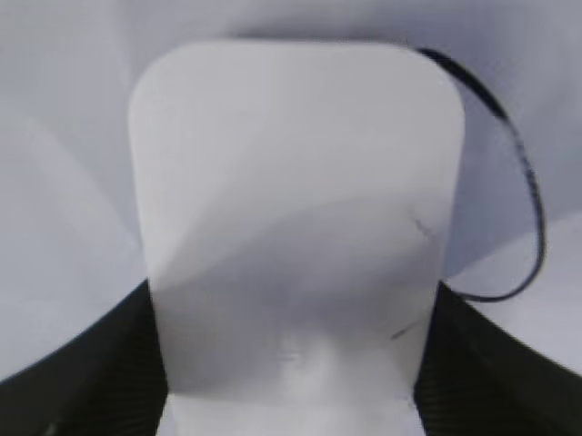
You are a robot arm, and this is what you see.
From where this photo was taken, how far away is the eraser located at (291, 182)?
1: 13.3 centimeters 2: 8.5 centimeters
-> 2
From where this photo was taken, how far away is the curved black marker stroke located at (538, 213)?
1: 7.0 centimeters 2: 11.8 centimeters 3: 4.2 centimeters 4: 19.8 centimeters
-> 2
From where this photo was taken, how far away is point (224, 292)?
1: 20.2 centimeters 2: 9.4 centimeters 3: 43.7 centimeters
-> 2
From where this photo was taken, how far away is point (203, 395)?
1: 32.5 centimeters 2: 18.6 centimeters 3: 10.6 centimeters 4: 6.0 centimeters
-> 3
